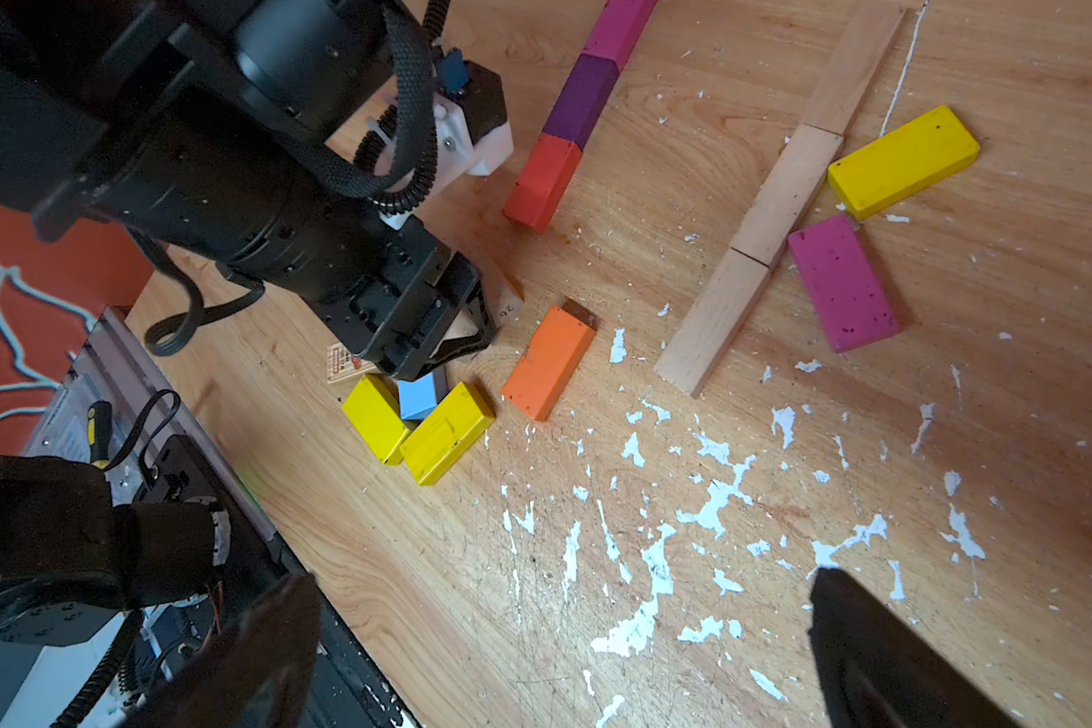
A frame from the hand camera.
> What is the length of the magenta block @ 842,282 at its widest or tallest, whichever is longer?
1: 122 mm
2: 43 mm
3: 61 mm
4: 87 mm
3
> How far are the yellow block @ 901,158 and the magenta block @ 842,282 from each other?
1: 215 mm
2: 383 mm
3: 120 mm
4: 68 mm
4
